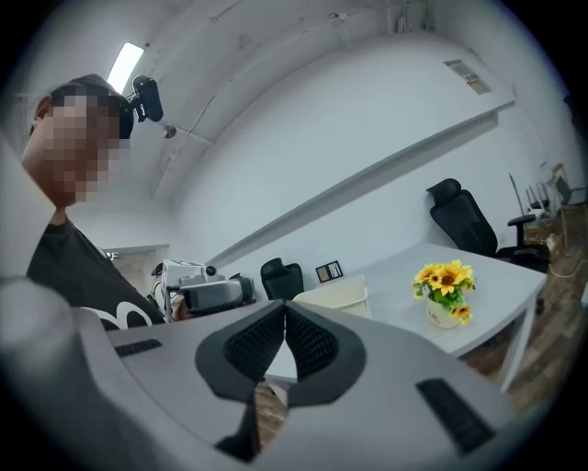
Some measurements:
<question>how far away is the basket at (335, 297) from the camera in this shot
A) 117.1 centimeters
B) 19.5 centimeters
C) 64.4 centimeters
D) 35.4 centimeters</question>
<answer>C</answer>
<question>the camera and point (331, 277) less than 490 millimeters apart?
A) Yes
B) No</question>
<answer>B</answer>
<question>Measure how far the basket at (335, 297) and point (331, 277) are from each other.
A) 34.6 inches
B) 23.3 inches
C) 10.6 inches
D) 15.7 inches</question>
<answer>B</answer>
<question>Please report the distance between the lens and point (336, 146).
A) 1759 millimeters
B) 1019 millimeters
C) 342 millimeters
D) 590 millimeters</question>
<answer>B</answer>
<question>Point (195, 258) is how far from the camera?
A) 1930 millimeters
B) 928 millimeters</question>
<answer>A</answer>
